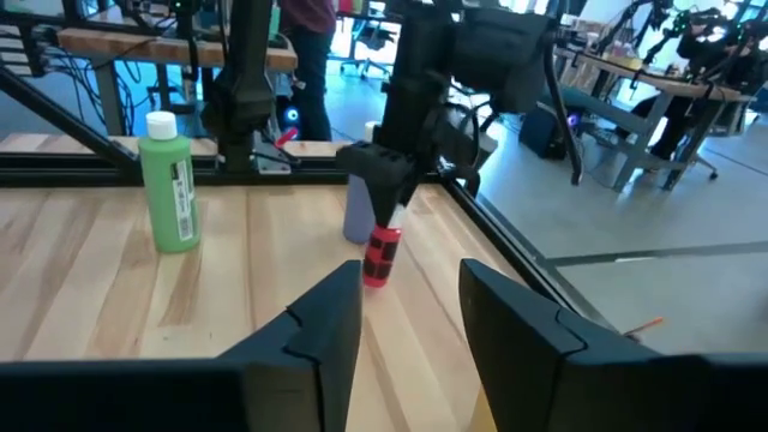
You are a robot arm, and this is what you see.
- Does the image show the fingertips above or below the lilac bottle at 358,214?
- below
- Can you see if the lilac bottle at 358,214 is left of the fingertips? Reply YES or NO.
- YES
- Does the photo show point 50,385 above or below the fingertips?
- below
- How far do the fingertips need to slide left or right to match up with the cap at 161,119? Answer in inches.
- left: 9.5 in
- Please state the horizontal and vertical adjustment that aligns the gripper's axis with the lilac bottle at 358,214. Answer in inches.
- left: 1.7 in; down: 5.1 in
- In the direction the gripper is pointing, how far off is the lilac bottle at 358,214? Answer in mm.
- ~392 mm
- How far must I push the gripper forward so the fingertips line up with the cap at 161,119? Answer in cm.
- ~31.6 cm
